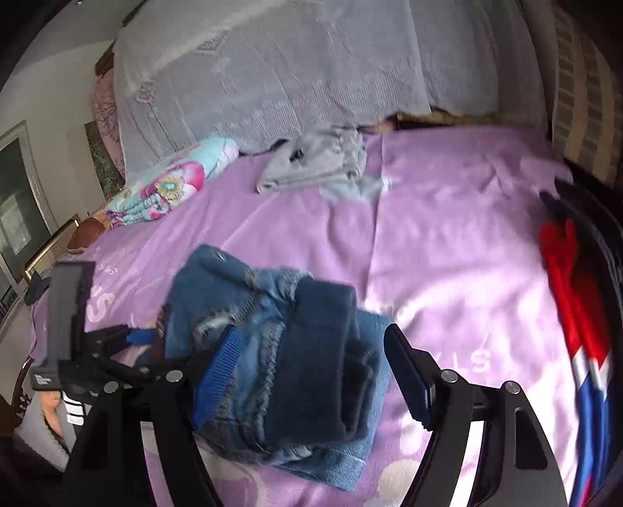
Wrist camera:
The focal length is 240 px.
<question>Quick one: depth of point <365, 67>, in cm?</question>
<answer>52.9 cm</answer>
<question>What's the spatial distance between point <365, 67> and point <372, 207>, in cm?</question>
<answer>52.7 cm</answer>
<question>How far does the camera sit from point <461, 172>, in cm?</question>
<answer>40.9 cm</answer>
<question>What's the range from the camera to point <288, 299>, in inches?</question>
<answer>6.6 in</answer>
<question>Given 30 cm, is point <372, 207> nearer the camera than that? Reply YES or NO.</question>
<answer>NO</answer>
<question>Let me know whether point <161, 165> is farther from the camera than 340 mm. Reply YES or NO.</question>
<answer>YES</answer>
